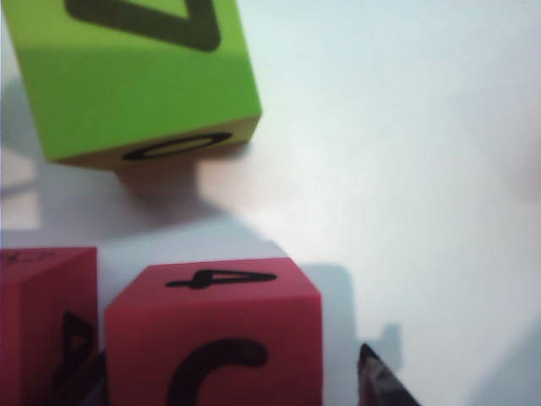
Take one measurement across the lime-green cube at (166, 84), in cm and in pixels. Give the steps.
Physical size ≈ 4.9 cm
Edges: (25, 84), (254, 84)
Apparent size = 254 − 25 = 229 px
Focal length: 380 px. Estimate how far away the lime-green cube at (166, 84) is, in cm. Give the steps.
Distance = focal length × physical size / apparent size = 380 × 4.9 / 229 = 8.1 cm
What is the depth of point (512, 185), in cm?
15.1
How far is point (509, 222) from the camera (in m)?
0.15
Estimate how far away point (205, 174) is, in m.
0.14
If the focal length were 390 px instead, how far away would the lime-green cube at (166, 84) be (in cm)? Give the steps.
Distance = focal length × physical size / apparent size = 390 × 4.9 / 229 = 8.3 cm
